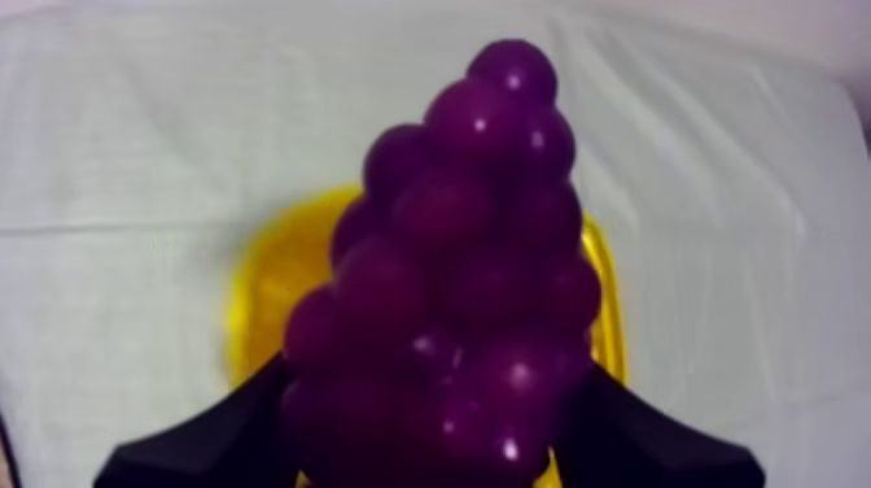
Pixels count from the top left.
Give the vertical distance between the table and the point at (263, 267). Approximately 105 mm
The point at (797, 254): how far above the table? Approximately 0 mm
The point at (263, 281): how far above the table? Approximately 105 mm
